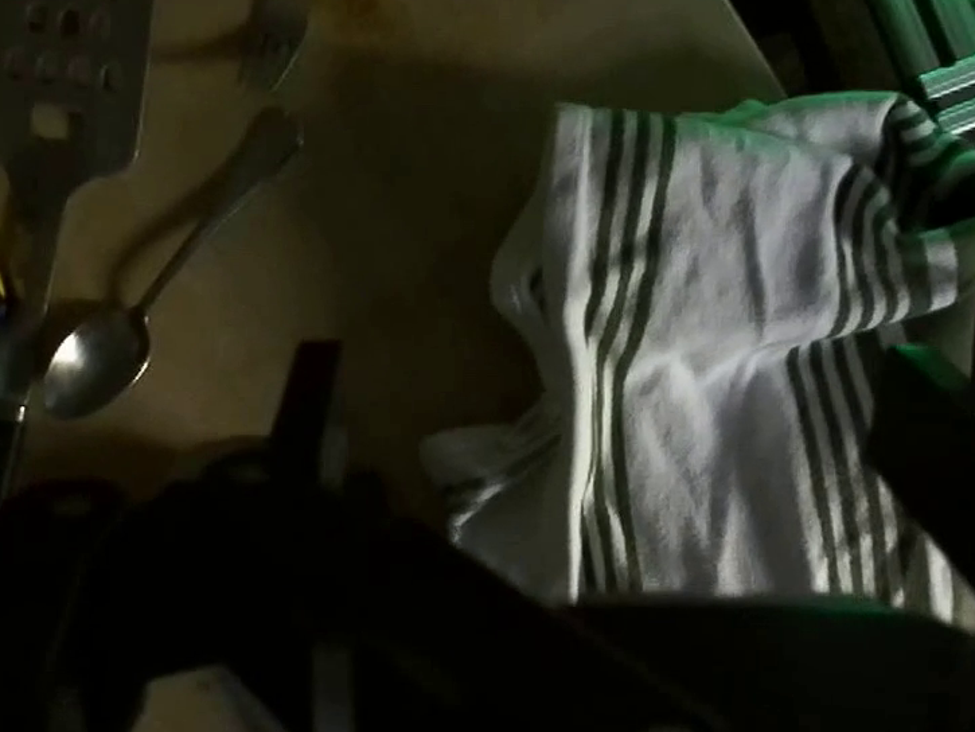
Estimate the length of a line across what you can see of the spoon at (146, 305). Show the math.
Actual size: about 19.5 cm
Endpoints: (53, 414), (299, 129)
Apparent size = sqrt((299 - 53)^2 + (414 - 129)^2) = 376 px
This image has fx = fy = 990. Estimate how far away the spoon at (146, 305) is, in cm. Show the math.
Depth = focal length * actual size / apparent size = 990 * 19.5 / 376 = 51.3 cm
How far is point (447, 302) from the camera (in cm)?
51.0
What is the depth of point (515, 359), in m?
0.51
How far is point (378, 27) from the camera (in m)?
0.52
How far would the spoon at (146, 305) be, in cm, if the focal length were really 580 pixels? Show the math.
Depth = focal length * actual size / apparent size = 580 * 19.5 / 376 = 30.1 cm
